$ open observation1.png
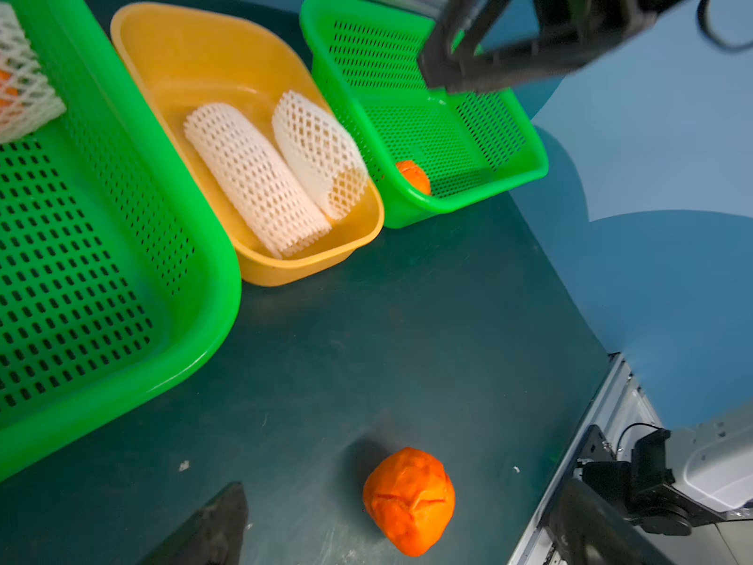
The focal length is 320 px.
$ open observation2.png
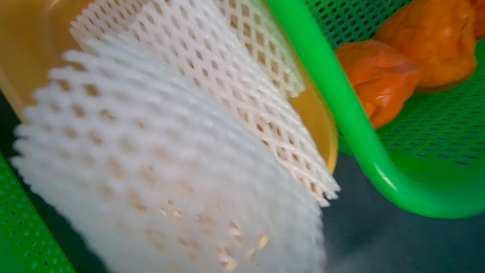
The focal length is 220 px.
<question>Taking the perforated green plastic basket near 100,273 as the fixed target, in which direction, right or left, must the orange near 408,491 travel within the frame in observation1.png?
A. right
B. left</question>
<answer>B</answer>
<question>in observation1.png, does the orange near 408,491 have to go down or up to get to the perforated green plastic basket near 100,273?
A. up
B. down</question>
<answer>A</answer>
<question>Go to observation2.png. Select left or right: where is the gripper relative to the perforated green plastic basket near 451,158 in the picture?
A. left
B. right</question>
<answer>A</answer>
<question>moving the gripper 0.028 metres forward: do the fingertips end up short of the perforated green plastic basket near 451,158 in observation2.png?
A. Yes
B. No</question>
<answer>A</answer>
